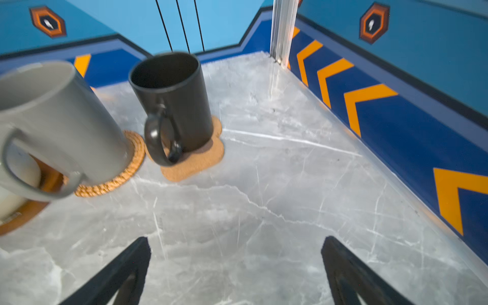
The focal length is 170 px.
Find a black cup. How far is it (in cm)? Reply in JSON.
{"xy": [179, 100], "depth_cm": 18.4}
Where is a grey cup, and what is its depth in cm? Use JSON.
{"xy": [57, 119], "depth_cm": 15.3}
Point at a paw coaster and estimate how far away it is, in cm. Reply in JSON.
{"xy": [195, 161], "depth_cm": 23.8}
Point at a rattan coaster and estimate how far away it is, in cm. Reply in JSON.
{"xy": [124, 174], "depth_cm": 23.0}
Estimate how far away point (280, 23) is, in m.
0.413
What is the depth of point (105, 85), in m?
0.399
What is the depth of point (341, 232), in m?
0.181
